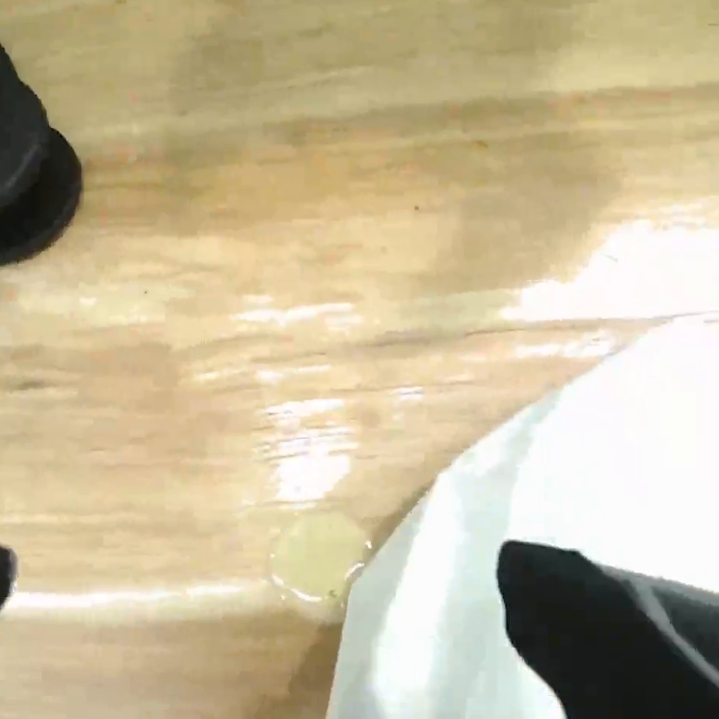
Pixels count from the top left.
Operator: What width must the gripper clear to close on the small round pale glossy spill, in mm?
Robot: 26
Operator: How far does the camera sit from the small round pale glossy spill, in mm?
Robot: 226
